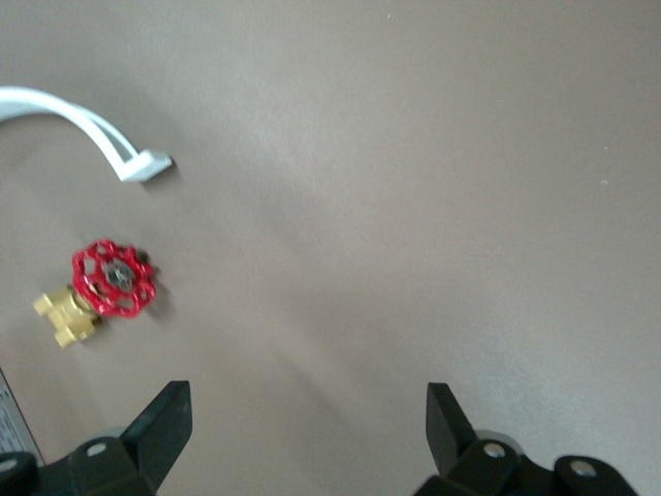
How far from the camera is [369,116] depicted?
261 millimetres

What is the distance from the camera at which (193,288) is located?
0.273 metres

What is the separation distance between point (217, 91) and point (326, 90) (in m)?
0.072

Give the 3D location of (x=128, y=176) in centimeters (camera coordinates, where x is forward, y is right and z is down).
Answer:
(24.5, -12.6, -4.7)

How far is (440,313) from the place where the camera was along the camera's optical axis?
0.269 m

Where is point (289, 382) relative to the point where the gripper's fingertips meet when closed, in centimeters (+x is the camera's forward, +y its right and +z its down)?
(11.1, -2.0, 2.8)

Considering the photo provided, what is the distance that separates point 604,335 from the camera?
26.6 cm

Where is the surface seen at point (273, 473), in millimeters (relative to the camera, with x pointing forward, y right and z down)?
(280, -43, 156)

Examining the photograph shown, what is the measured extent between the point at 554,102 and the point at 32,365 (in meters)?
0.397

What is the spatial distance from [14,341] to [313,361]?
211mm

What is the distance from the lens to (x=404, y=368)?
27.2 centimetres

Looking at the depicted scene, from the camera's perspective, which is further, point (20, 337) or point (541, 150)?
point (20, 337)

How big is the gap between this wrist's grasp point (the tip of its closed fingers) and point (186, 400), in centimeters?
4.8

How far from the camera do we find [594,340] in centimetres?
26.7

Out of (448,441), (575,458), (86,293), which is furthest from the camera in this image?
(86,293)

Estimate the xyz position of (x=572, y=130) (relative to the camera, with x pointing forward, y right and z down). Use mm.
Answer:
(257, 155, -79)

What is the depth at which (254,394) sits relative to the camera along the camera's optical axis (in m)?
0.277

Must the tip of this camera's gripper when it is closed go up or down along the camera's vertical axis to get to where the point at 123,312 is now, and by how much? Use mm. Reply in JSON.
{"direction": "up", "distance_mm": 26}

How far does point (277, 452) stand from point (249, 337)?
0.084 metres

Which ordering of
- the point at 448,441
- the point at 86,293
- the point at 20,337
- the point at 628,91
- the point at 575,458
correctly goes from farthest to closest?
the point at 20,337, the point at 628,91, the point at 86,293, the point at 448,441, the point at 575,458

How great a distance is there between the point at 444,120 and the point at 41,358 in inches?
12.66

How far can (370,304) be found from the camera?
0.270m

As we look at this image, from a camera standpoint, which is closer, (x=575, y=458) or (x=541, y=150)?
(x=575, y=458)

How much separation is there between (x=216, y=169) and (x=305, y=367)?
0.146m

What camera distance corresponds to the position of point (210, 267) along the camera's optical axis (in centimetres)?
27.1

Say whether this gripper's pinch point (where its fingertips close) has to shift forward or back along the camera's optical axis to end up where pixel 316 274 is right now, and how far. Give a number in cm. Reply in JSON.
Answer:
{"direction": "forward", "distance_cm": 10.5}

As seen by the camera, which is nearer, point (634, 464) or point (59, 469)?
point (59, 469)
